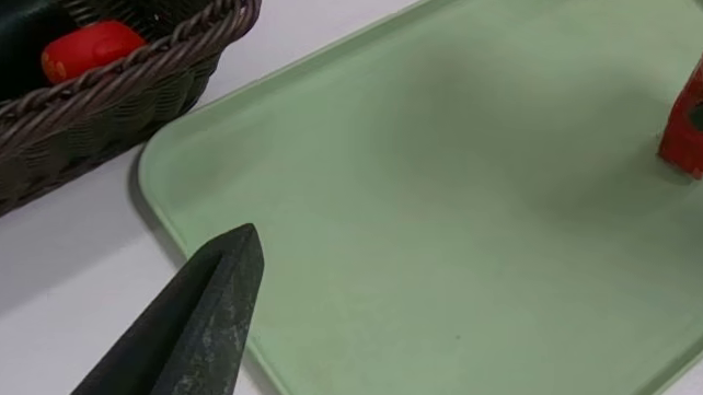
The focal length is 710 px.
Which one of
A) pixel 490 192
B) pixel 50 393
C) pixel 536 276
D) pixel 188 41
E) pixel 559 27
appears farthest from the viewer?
pixel 559 27

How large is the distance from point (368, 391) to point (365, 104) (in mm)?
168

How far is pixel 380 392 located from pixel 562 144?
0.600ft

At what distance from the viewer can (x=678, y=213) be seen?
39.1 centimetres

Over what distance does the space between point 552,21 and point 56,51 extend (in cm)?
28.6

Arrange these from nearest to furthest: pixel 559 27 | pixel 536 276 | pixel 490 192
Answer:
pixel 536 276
pixel 490 192
pixel 559 27

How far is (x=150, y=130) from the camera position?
1.301 ft

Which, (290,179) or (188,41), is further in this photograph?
(290,179)

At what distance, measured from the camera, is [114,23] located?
1.258ft

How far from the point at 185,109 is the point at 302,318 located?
134 mm

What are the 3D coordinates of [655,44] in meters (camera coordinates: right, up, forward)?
(0.200, 0.102, 0.451)

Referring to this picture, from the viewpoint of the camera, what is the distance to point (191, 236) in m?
0.380

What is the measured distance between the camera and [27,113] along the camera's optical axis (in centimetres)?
30.3

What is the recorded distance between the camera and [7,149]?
0.975ft

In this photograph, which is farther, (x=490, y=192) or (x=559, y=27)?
(x=559, y=27)

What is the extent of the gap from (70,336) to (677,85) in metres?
0.377

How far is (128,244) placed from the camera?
38.0cm

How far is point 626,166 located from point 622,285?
7.7 cm

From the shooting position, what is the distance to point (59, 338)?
35.7cm

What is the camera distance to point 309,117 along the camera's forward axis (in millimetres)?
416

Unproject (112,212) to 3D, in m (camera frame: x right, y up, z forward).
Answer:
(-0.121, -0.009, 0.389)

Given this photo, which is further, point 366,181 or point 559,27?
point 559,27

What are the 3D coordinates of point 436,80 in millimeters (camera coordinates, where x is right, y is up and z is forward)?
(52, 70, 431)
